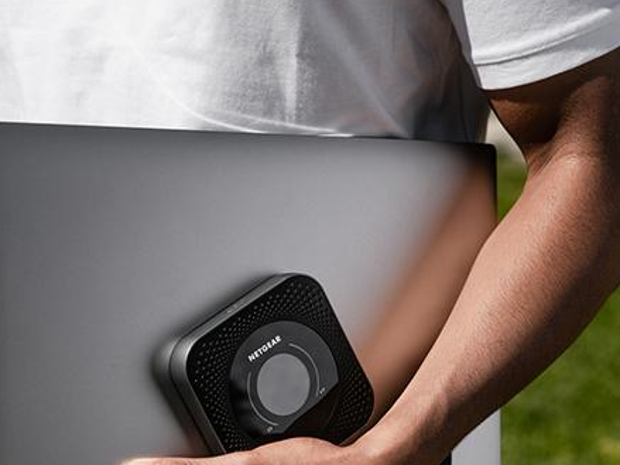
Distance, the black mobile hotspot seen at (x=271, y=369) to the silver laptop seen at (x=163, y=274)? 0.3 ft
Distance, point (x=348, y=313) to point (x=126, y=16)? 0.8 ft
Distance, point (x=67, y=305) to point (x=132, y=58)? 0.7 ft
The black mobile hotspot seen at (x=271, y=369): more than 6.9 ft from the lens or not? No
